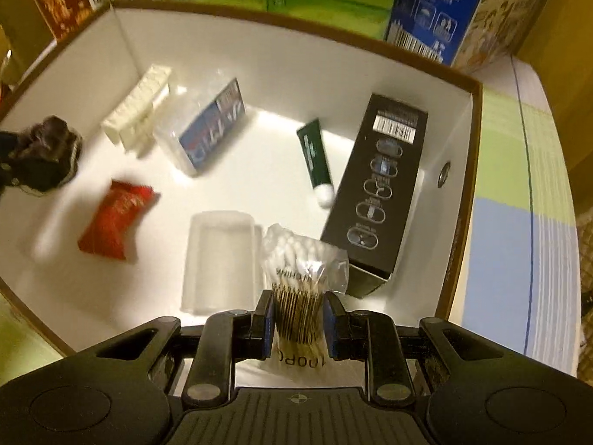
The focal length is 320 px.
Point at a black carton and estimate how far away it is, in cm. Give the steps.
Position in the image: (369, 211)
Edges: (338, 186), (409, 209)
Size in pixels = sqrt((409 - 338)**2 + (209 - 186)**2) = 75 px
Physical size ~ 4.4 cm
Distance = focal length * physical size / size in pixels = 320 * 4.4 / 75 = 18.8 cm
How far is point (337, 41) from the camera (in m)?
0.20
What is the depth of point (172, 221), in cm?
26.0
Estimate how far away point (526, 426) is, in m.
0.04
